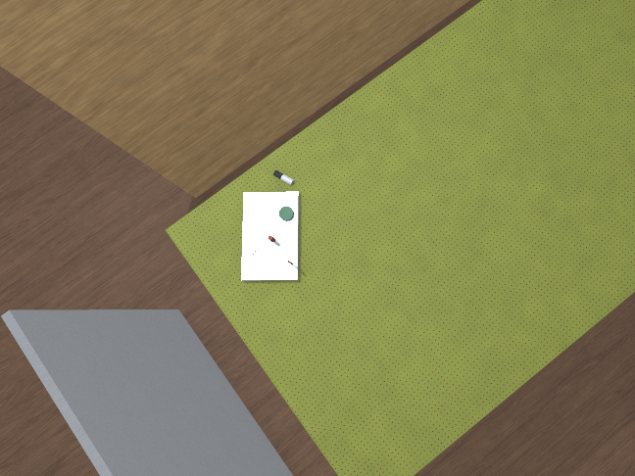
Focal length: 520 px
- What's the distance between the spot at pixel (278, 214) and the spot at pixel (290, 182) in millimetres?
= 83
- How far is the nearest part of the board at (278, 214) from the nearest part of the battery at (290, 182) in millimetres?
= 18
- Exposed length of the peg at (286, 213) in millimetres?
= 11
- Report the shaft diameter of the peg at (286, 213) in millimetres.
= 33
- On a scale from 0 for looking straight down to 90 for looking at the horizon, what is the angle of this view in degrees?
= 9
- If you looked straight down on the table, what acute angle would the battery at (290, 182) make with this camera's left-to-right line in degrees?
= 30
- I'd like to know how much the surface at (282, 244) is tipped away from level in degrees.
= 0
